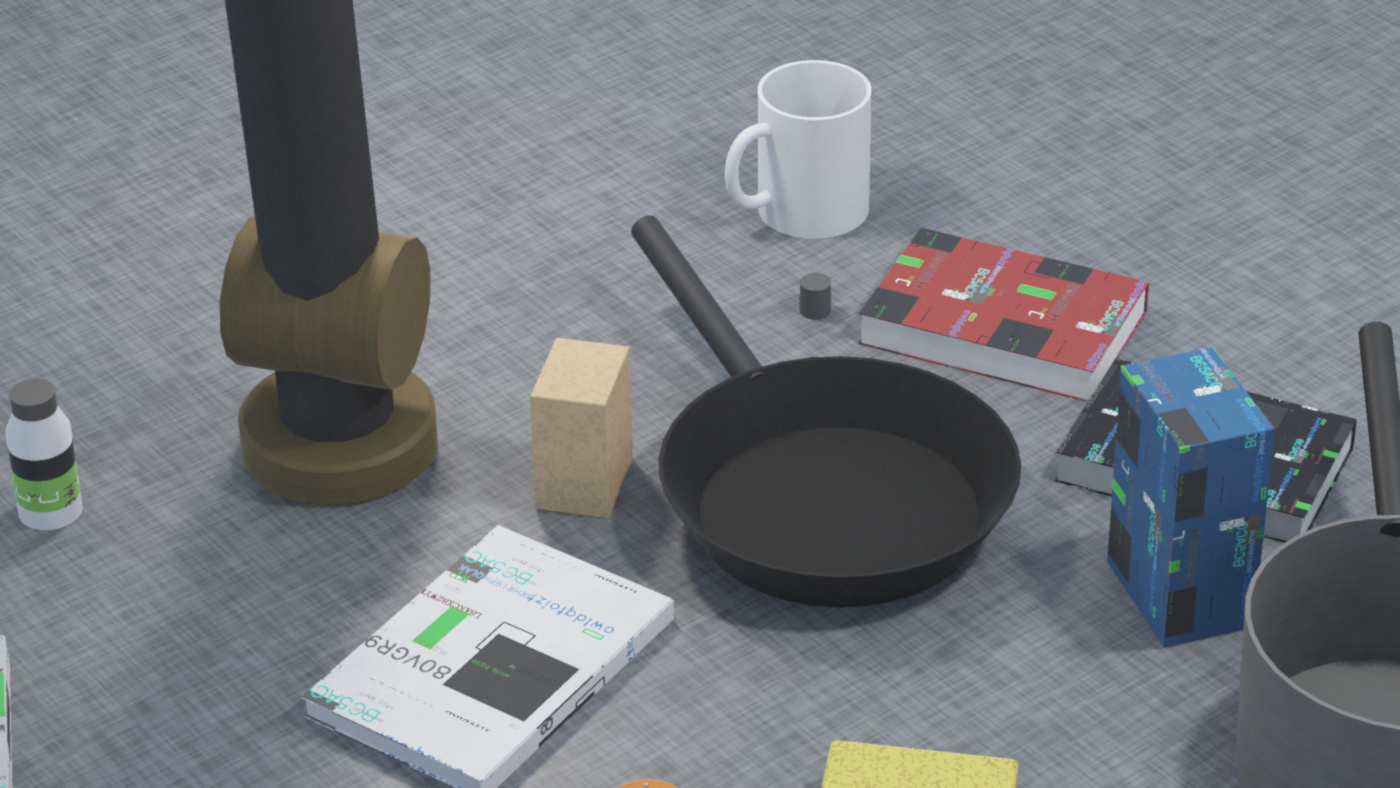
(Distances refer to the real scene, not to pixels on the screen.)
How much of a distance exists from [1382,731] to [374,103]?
109.5 cm

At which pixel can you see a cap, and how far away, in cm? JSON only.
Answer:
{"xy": [815, 296], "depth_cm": 252.9}

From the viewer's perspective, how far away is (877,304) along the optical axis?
250.9cm

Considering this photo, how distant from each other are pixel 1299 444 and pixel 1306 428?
19 millimetres

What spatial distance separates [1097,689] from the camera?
221.3 cm

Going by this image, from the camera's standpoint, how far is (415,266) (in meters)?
2.35

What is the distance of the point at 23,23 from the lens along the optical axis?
114.02 inches

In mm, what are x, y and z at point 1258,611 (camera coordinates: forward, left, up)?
(2141, -339, -132)

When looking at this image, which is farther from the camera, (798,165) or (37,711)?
(798,165)

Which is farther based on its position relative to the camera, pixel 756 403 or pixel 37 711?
pixel 756 403

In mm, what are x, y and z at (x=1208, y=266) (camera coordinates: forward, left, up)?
(2590, -374, 94)

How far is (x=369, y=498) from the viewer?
7.779ft

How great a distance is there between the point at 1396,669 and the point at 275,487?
74.9 cm

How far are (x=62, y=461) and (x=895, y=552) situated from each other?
0.55m

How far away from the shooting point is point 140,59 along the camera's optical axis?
284.7 centimetres

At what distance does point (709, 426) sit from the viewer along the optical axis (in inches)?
94.20

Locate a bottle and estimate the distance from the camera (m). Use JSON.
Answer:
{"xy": [42, 457], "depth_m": 2.321}

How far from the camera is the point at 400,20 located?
9.489 ft

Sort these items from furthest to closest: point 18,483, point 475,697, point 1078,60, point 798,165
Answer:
point 1078,60
point 798,165
point 18,483
point 475,697
